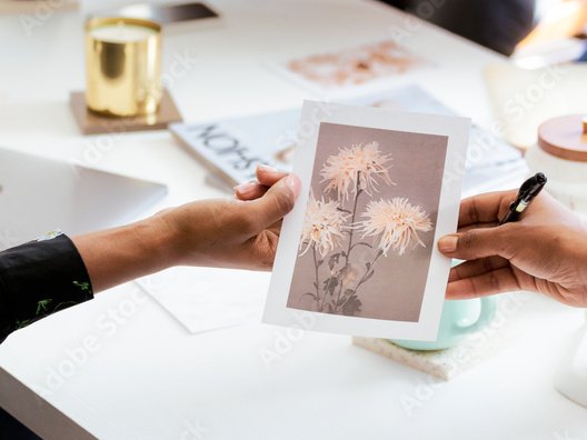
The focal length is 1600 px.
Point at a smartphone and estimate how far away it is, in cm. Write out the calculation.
Pixel: (167, 12)
Opposite edges: (108, 11), (218, 13)
Size in the image = √((218 − 108)² + (13 − 11)²) = 110 px
Real size ≈ 12.3 cm
Depth = focal length × real size ÷ size in the image = 1600 × 12.3 ÷ 110 = 178.9 cm
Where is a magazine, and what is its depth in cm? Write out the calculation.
Pixel: (286, 135)
Opposite edges: (172, 135), (519, 151)
Size in the image = √((519 − 172)² + (151 − 135)²) = 347 px
Real size ≈ 31.8 cm
Depth = focal length × real size ÷ size in the image = 1600 × 31.8 ÷ 347 = 146.6 cm
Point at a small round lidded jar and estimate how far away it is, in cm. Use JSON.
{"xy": [583, 158], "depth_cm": 134.7}
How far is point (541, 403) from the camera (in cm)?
116.9
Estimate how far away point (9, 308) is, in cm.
113.5
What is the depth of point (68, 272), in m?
1.159
